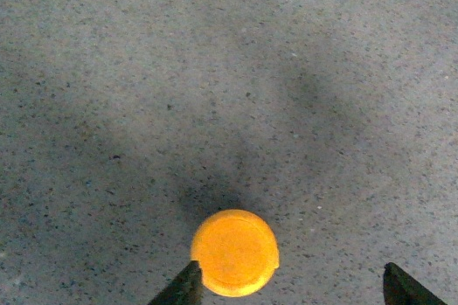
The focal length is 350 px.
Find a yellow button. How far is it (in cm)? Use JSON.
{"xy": [235, 251], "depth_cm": 14.4}
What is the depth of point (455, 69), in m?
0.273
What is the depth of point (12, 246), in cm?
20.2
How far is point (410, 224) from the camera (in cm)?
23.3
